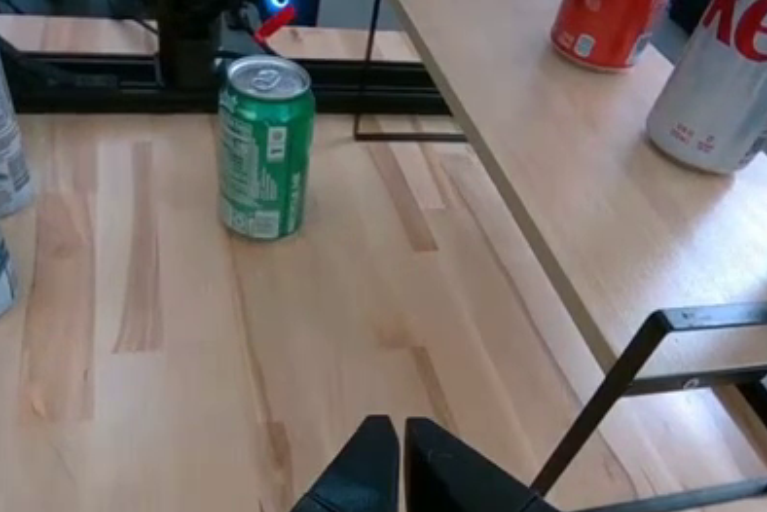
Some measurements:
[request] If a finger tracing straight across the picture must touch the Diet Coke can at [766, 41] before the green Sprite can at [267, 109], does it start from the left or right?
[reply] Right.
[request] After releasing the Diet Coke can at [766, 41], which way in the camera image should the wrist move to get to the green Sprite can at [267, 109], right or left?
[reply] Left.
